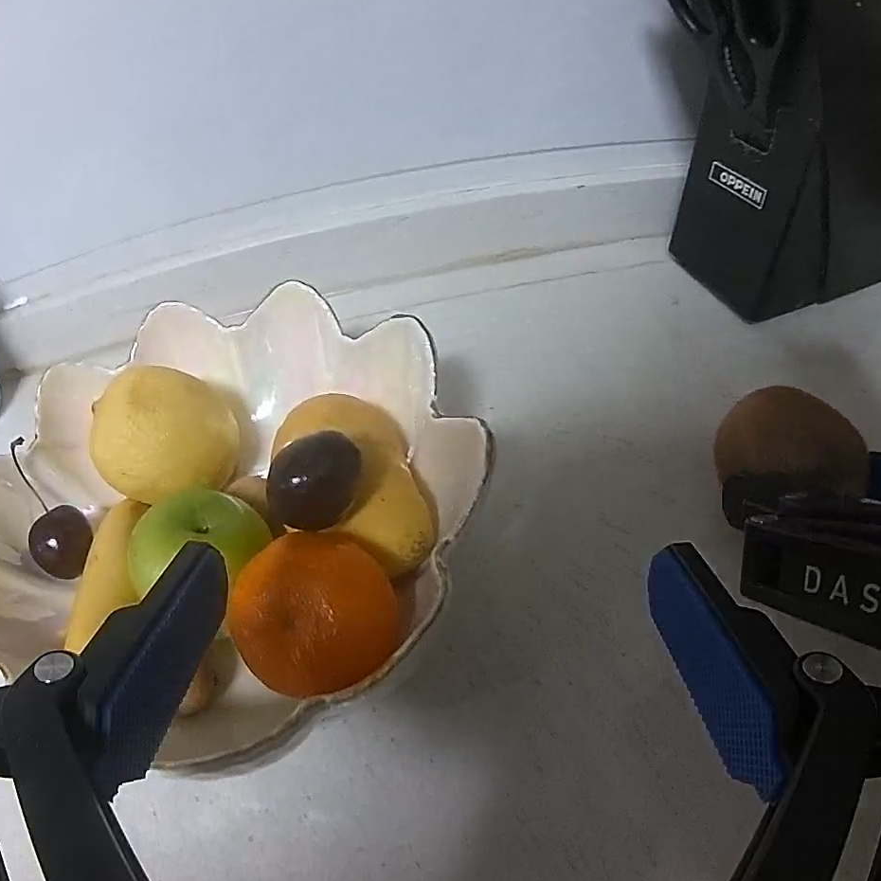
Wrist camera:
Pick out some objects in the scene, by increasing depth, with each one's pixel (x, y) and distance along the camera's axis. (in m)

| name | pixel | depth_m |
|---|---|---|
| orange fruit | [310, 614] | 0.138 |
| yellow pear | [104, 585] | 0.166 |
| green apple | [223, 521] | 0.172 |
| yellow pear | [394, 520] | 0.173 |
| yellow pear | [157, 433] | 0.193 |

